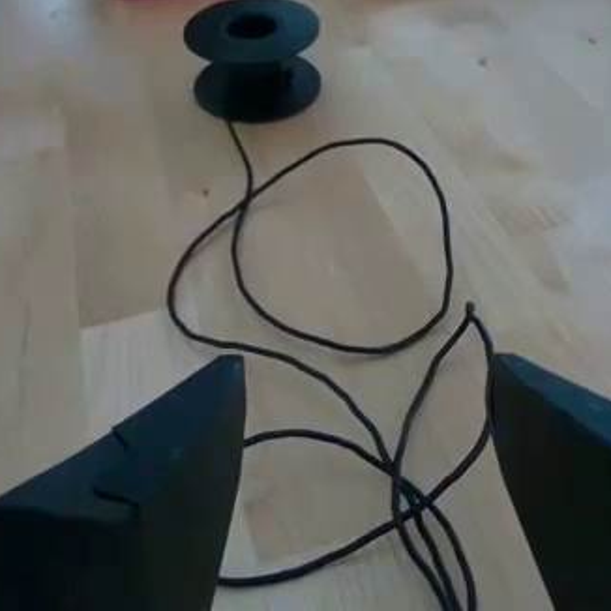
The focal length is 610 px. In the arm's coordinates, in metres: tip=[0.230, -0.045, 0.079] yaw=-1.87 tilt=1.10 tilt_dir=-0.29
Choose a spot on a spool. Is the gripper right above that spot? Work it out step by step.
Spool: at (252, 32)
Going straight down, the gripper lands at: (348, 544)
Gap right in the picture ≈ -0.039 m
Gap up in the picture ≈ 0.235 m
Picture right, in the arm's axes = (cos(yaw), sin(yaw)) = (cos(-1.87), sin(-1.87)) = (-0.295, -0.956)
Picture up, in the arm's axes = (-sin(yaw), cos(yaw)) = (0.956, -0.295)
Move = gap right × picture right + gap up × picture up = -0.039 × (-0.295, -0.956) + 0.235 × (0.956, -0.295) = (0.236, -0.032) m
Target = tip + move = (0.230, -0.045) + (0.236, -0.032) = (0.466, -0.077) m
Length of the move = √(0.236² + (-0.032)²) = 0.238 m
Lined up (within 0.02 m)? 0.238 ≥ 0.02, so no
